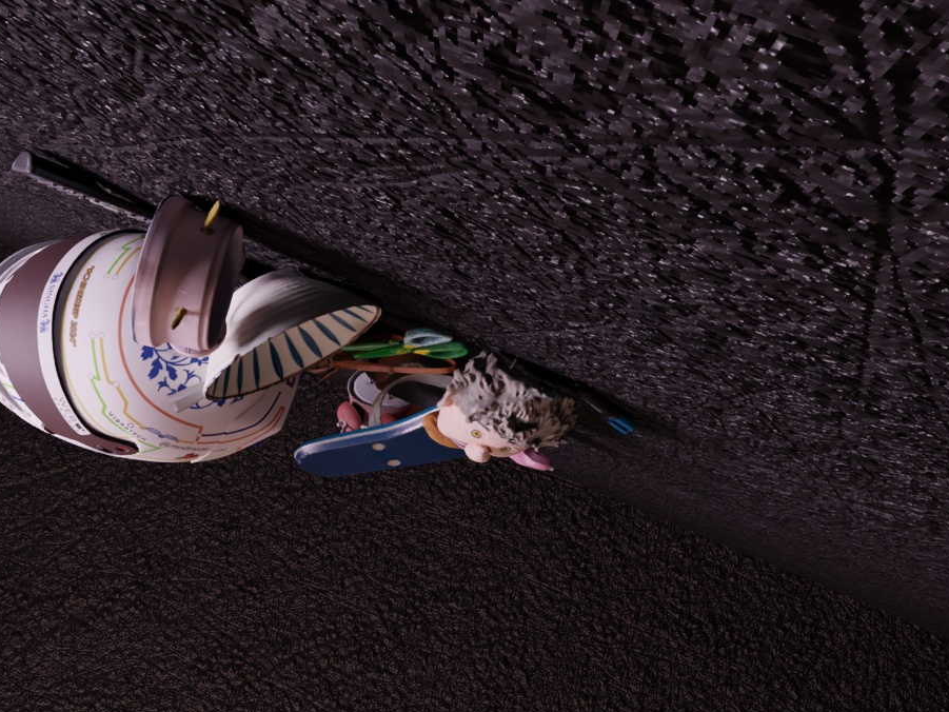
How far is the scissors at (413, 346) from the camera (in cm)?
89.3
